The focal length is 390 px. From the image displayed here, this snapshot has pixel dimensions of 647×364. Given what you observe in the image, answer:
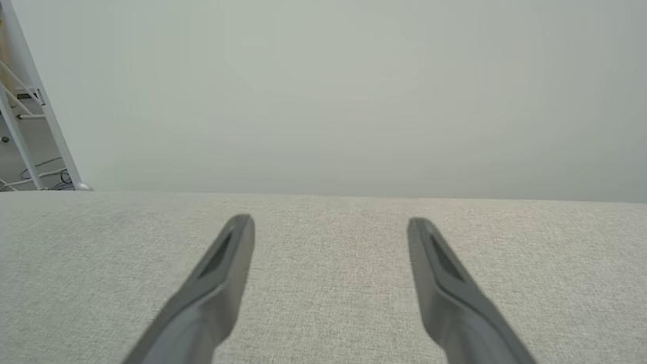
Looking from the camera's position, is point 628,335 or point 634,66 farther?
point 634,66

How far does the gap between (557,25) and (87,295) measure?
63.6 centimetres

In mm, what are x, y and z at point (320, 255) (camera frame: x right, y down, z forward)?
(-3, 67, 347)

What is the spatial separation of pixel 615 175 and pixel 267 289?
591mm

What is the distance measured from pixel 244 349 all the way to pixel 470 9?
0.517 meters

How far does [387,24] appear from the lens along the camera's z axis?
566 millimetres

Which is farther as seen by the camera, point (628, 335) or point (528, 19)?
point (528, 19)

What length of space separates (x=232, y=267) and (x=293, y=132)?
60.3cm

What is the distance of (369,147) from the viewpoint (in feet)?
2.176

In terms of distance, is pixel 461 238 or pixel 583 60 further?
pixel 583 60

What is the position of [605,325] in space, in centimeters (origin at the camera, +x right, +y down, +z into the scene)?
(19.5, 9.9, 26.2)

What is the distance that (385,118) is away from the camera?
0.633 meters

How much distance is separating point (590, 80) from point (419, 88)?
0.238 m

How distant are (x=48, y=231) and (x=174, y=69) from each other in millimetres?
361

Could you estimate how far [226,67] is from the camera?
650mm

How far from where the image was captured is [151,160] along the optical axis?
2.556ft

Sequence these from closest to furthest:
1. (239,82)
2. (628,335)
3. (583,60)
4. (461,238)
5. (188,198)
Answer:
(628,335), (461,238), (188,198), (583,60), (239,82)

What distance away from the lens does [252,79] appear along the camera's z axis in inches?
25.55

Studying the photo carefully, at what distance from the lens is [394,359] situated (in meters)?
0.245

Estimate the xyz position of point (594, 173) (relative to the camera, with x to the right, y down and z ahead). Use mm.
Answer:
(427, -13, 607)

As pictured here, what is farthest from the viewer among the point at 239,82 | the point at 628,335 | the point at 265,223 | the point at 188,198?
the point at 239,82

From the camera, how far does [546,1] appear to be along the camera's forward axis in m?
0.512

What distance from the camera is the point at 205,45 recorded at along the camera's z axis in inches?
25.14
